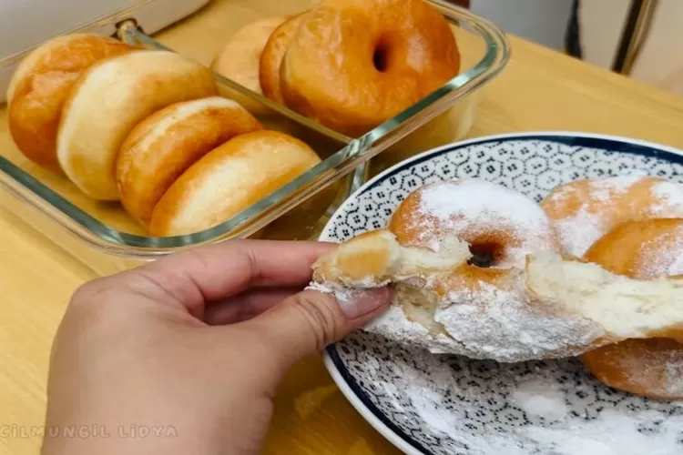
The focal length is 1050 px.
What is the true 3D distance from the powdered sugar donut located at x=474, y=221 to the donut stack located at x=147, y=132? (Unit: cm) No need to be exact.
Straight line: 17 cm.
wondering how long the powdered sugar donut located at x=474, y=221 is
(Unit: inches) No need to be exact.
I make the powdered sugar donut located at x=474, y=221 about 3 in.
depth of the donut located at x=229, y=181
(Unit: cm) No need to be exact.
Maybe 49 cm.
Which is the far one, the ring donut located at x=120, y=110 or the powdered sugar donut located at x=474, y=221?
Probably the ring donut.
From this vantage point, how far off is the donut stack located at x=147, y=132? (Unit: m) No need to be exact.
0.51 m from the camera.
